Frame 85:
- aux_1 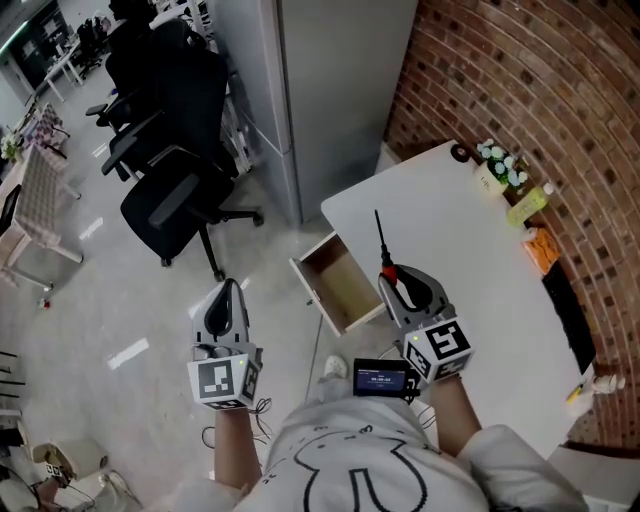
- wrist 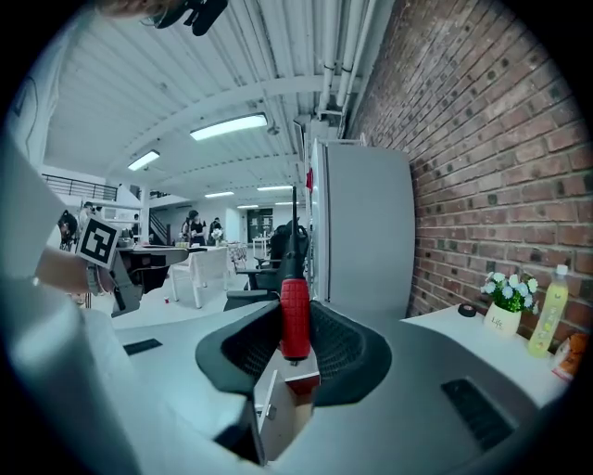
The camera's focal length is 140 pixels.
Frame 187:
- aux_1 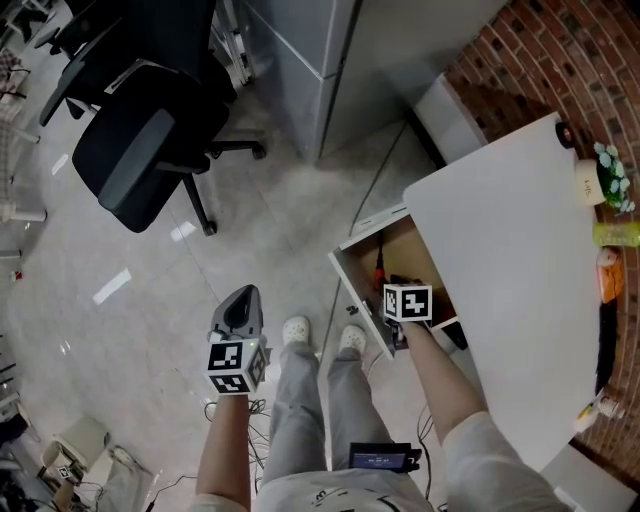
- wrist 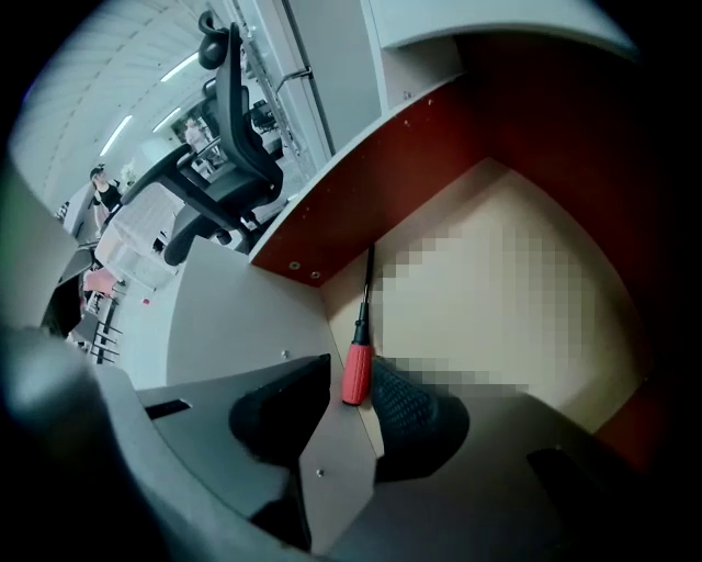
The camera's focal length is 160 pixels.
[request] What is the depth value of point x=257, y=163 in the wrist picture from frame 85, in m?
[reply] 3.19
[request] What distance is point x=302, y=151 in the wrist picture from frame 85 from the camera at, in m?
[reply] 2.42
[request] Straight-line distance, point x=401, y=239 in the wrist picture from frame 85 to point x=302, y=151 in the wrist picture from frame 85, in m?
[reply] 2.44
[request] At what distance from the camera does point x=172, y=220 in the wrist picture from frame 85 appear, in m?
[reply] 3.71
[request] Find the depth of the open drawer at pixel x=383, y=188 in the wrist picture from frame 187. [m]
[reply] 0.14
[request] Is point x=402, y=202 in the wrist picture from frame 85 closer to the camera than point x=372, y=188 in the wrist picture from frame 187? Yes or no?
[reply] No
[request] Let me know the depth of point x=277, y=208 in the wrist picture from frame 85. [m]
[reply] 4.08
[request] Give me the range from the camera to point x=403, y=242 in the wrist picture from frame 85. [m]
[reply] 0.63
